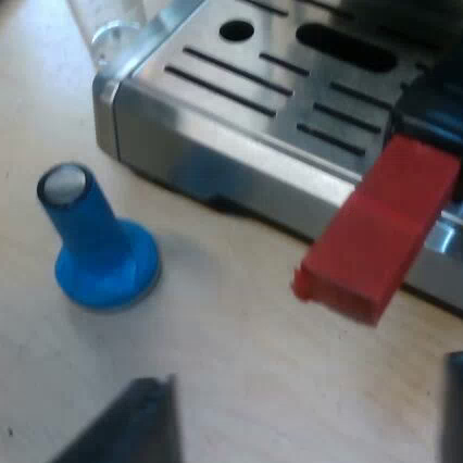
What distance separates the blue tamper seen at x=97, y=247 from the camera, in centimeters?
30.9 cm
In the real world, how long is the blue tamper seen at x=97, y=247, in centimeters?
7.2 cm
